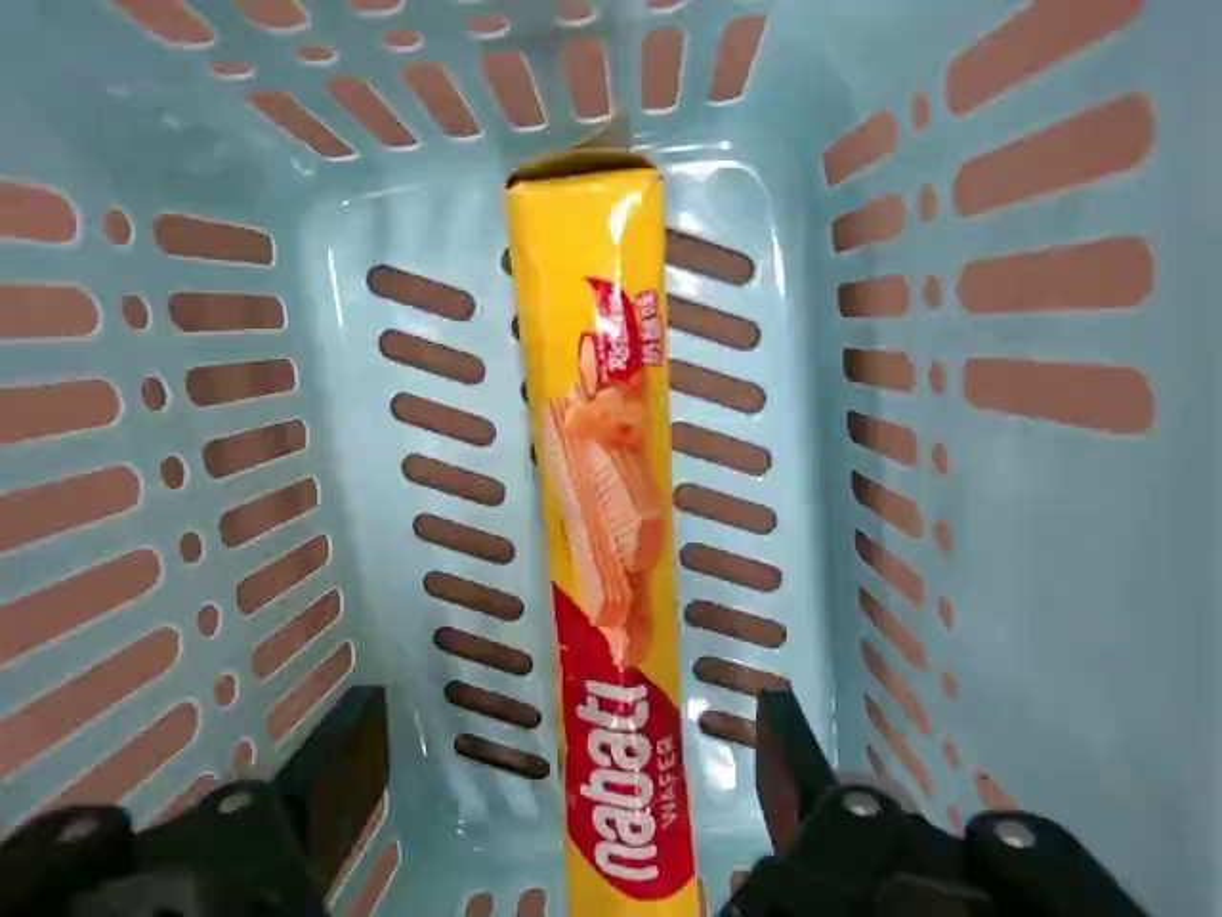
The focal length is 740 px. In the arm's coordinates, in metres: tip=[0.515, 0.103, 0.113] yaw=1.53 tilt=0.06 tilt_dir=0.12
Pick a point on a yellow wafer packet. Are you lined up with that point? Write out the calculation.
Yellow wafer packet: at (602, 575)
Where the gripper would land: (578, 680)
Gap right in the image ≈ 0.006 m
Gap up in the image ≈ 0.025 m
Image right, in the arm's axes = (cos(yaw), sin(yaw)) = (cos(1.53), sin(1.53)) = (0.041, 0.999)
Image up, in the arm's axes = (-sin(yaw), cos(yaw)) = (-0.999, 0.041)
Move = gap right * image right + gap up * image up = 0.006 * (0.041, 0.999) + 0.025 * (-0.999, 0.041) = (-0.025, 0.007) m
Goal = tip + move = (0.515, 0.103) + (-0.025, 0.007) = (0.490, 0.110) m
Length of the move = sqrt((-0.025)^2 + 0.007^2) = 0.026 m
Lined up (within 0.02 m)? 0.026 >= 0.02, so no
